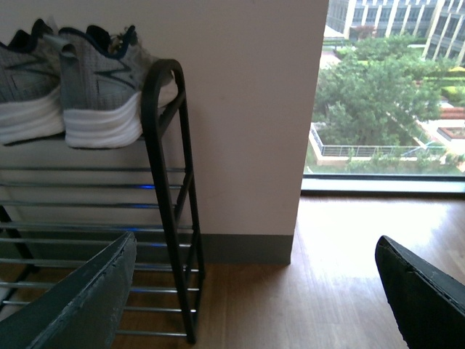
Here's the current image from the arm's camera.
How far forward must the end effector still travel before its fingertips draw even with the sneaker located at (x=105, y=68), in centimetres? Just the number.

23.0

Report the horizontal and vertical correction that brings the gripper in line with the sneaker located at (x=105, y=68). In centimetres, please.

13.7 to the left and 2.0 up

